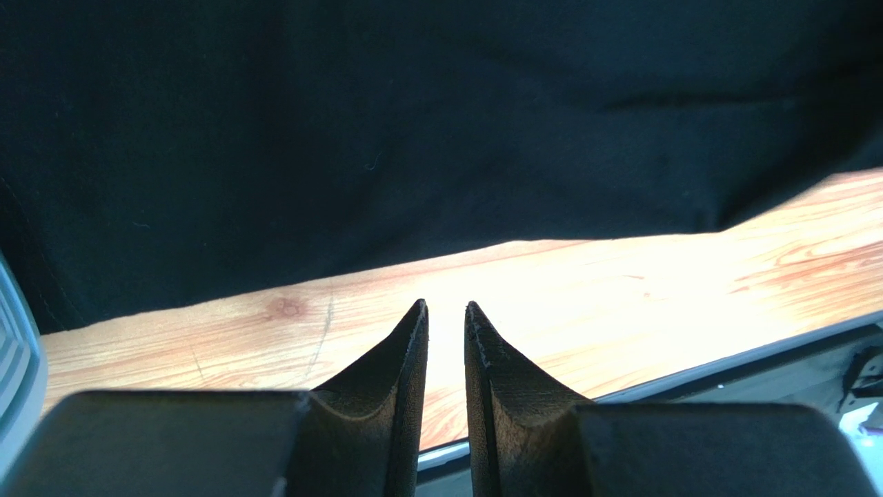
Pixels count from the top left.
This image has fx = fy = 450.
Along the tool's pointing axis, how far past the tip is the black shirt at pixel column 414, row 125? 5.7 cm
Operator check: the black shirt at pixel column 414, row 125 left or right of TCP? left
